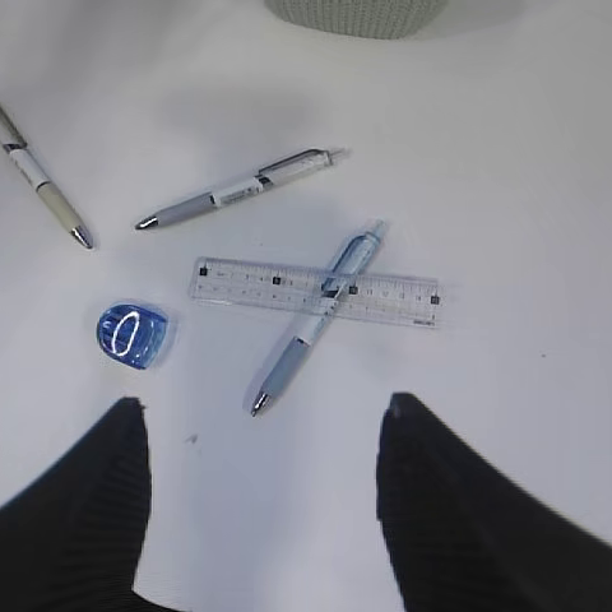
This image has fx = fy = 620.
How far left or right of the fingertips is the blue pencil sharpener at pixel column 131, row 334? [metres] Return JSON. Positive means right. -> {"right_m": -0.075}
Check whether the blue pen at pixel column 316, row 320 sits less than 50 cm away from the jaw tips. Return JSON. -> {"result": true}
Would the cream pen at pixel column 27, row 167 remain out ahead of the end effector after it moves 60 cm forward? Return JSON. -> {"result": false}
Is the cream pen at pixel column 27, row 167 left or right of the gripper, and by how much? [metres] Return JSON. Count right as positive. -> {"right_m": -0.152}
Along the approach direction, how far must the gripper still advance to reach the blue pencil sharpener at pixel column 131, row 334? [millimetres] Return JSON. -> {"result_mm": 245}
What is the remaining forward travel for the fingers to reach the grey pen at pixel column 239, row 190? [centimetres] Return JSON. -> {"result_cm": 30.2}
